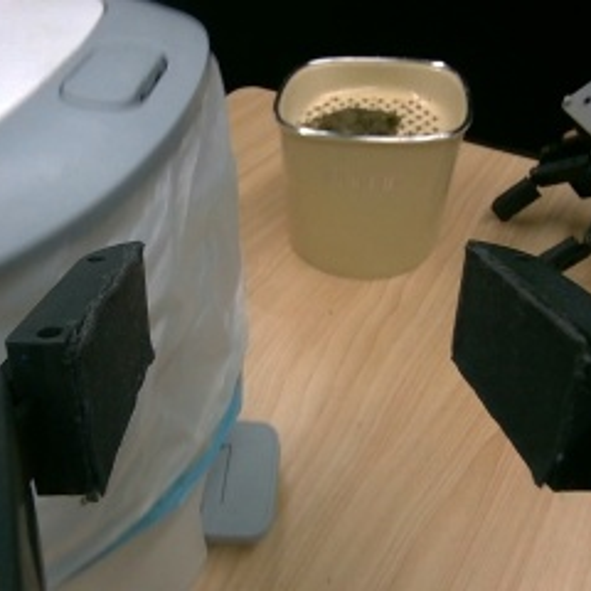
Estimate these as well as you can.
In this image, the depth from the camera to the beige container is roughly 38 centimetres.
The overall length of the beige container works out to 19 centimetres.
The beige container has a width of 12 centimetres.
